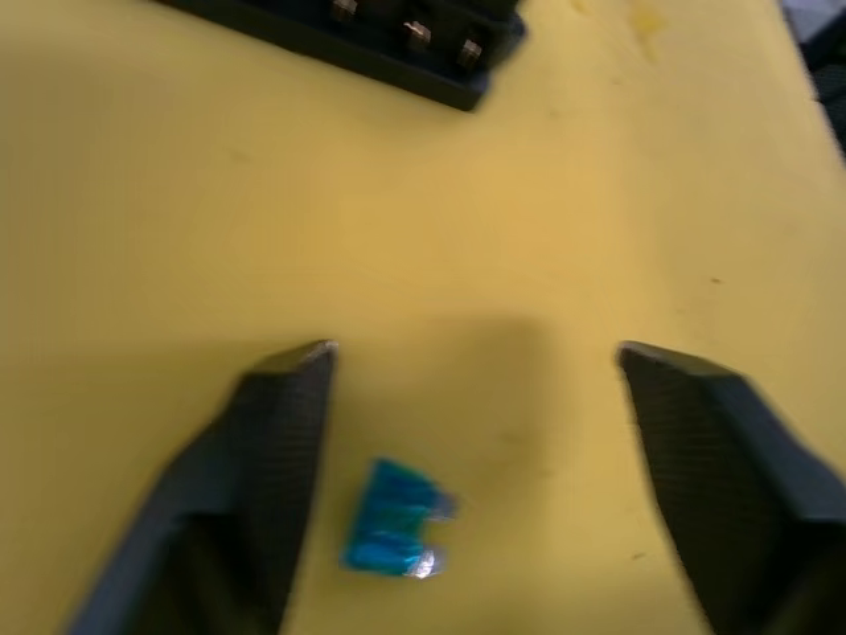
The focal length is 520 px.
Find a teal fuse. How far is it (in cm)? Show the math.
Pixel: (391, 537)
Edges: (387, 575), (417, 472)
Apparent size = √((417 − 387)² + (575 − 472)²) = 107 px
Real size ≈ 1.7 cm
Depth = focal length × real size ÷ apparent size = 520 × 1.7 ÷ 107 = 8.3 cm
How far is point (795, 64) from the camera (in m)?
0.215
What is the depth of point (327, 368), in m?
0.091
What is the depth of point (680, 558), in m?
0.079
